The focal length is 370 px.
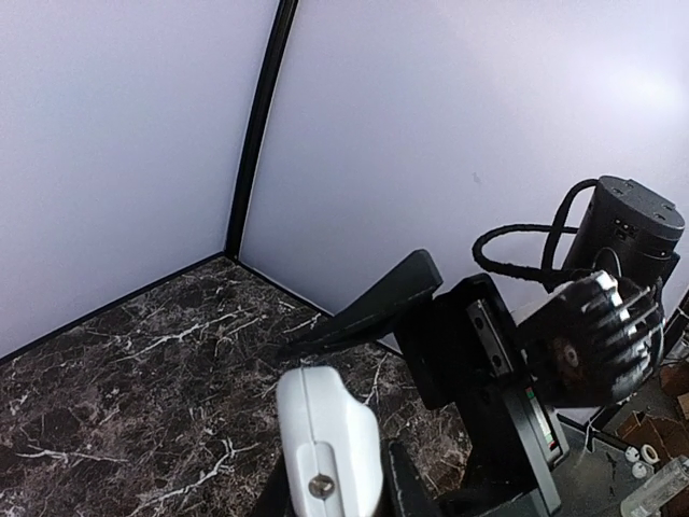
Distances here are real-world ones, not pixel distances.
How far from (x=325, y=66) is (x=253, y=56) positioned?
163 millimetres

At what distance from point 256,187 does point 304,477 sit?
884 mm

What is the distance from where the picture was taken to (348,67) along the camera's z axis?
69.1cm

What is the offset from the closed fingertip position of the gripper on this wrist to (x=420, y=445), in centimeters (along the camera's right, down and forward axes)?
(14.2, 26.1, 47.2)

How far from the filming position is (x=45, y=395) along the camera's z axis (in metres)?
0.419

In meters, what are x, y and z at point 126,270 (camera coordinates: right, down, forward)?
(-0.426, 0.022, 0.671)

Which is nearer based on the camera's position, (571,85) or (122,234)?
(571,85)

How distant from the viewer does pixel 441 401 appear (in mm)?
183

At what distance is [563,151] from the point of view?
0.551m

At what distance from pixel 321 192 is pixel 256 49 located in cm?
35.9

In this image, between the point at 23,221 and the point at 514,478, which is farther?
the point at 23,221

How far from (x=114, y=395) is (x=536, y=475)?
56.8 cm

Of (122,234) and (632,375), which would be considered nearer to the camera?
(632,375)

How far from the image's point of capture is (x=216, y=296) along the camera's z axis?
2.495 feet

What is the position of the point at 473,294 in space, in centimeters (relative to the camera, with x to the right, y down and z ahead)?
(6.7, 1.7, 17.0)

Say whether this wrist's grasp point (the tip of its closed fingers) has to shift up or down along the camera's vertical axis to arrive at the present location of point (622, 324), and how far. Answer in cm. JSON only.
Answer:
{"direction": "up", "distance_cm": 3.8}

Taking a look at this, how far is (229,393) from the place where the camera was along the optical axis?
1.836 ft

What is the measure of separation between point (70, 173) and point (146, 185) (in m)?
0.173

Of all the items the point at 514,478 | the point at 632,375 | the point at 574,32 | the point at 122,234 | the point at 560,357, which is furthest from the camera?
the point at 122,234

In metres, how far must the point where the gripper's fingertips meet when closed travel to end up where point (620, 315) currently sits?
0.083

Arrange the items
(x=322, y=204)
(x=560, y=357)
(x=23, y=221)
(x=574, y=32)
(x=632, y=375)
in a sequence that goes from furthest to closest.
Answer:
(x=322, y=204) > (x=574, y=32) > (x=23, y=221) > (x=560, y=357) > (x=632, y=375)

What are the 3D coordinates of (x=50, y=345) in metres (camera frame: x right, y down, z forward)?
(-0.497, 0.148, 0.498)

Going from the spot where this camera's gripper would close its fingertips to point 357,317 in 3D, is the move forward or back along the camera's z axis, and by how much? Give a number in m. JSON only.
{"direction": "forward", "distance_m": 0.065}

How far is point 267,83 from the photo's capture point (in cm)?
76.9

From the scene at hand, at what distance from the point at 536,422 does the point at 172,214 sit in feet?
2.490

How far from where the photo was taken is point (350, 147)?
2.453ft

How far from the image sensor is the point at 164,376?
54.4cm
